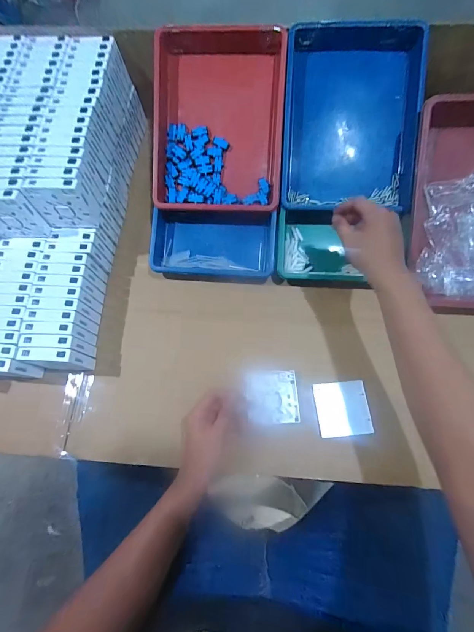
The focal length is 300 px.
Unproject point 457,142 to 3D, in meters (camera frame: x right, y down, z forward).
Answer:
(0.398, -0.313, 0.535)

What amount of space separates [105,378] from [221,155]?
47.5 cm

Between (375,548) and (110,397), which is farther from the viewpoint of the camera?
(110,397)

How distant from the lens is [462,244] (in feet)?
1.78

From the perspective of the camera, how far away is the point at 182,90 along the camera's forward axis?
56.6 centimetres

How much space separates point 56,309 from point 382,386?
1.869ft

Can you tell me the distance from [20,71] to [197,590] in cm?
87.5

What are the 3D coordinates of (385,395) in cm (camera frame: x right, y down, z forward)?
(25.5, 13.7, 50.8)

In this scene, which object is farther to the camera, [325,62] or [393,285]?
[325,62]

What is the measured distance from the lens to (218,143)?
0.57 meters

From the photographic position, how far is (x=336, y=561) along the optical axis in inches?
16.10

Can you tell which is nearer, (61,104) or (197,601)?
(197,601)

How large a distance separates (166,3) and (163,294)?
2.52 metres

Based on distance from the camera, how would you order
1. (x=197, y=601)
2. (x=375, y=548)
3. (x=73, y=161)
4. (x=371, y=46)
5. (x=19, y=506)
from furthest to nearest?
(x=19, y=506)
(x=371, y=46)
(x=73, y=161)
(x=375, y=548)
(x=197, y=601)

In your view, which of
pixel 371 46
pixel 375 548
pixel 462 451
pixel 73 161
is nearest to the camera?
pixel 462 451

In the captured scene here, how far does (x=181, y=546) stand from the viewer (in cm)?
39.6

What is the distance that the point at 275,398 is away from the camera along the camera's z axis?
0.51 metres

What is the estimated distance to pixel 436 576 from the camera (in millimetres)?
382

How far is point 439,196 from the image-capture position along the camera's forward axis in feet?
1.76

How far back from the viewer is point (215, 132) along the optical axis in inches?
22.54

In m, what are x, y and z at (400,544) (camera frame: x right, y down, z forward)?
(0.226, 0.317, 0.410)

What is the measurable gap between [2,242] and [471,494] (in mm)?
784

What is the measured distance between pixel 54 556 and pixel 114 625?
1.13m
